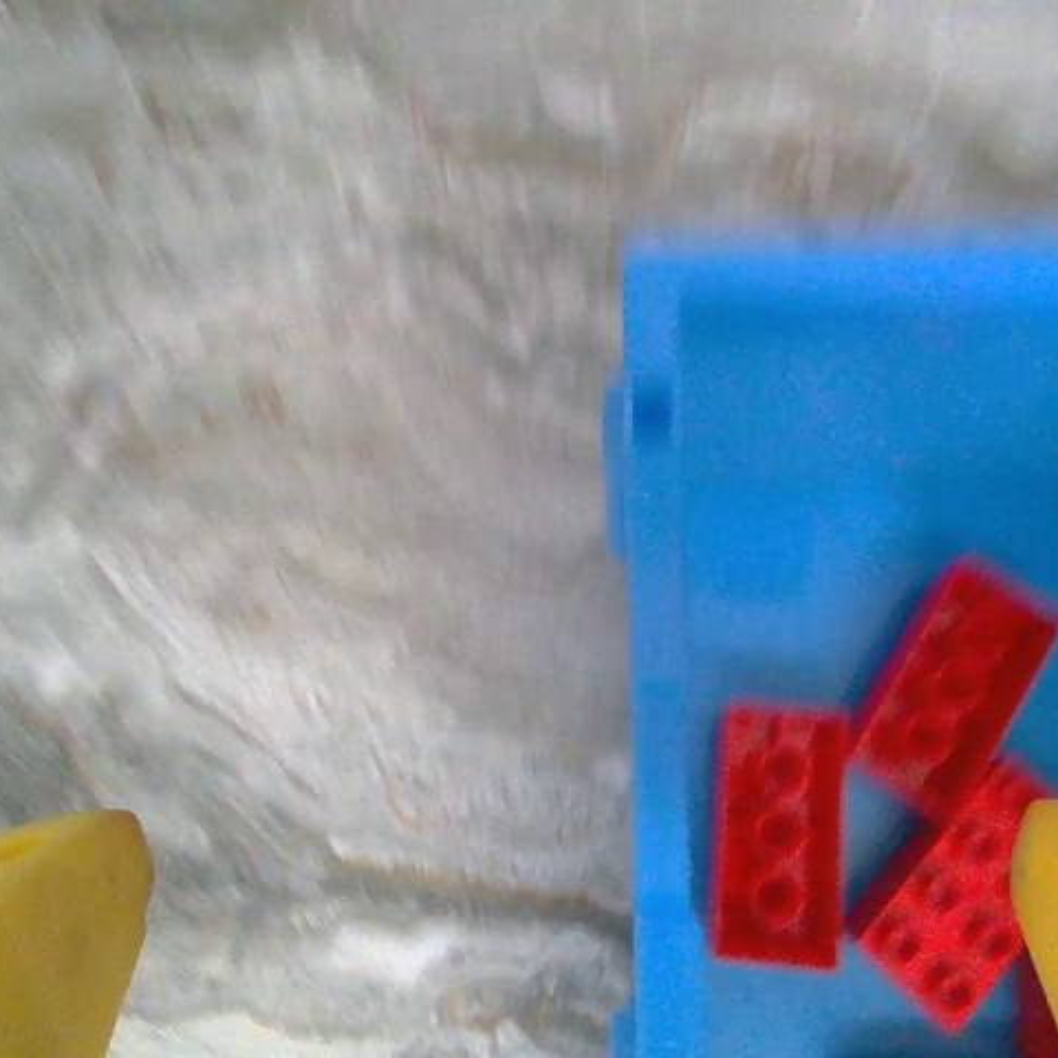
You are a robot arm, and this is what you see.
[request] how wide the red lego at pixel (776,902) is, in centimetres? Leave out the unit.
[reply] 3.3
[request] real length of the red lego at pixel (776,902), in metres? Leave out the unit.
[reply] 0.063
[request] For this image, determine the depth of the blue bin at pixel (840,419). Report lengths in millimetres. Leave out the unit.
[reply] 222
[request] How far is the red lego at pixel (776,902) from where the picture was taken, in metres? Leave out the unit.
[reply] 0.223
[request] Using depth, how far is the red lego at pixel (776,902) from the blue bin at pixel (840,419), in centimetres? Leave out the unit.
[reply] 12.6
